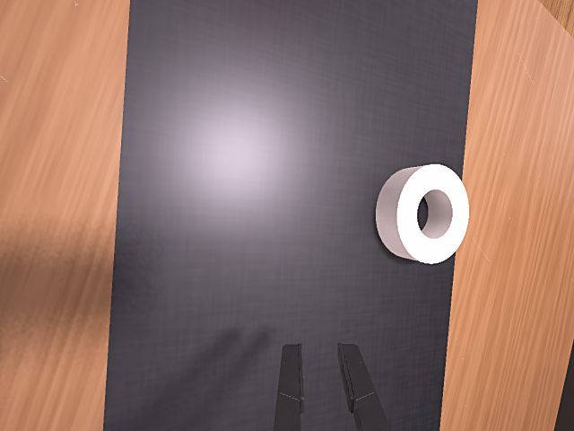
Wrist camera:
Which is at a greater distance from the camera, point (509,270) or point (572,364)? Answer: point (572,364)
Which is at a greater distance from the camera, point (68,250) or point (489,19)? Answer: point (489,19)
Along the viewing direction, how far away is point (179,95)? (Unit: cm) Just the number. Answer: 13.5
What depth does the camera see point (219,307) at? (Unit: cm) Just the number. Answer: 14.7
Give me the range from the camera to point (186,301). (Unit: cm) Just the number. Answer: 14.1
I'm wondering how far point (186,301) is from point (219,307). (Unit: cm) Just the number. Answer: 1.7
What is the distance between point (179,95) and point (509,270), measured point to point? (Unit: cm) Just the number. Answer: 28.8
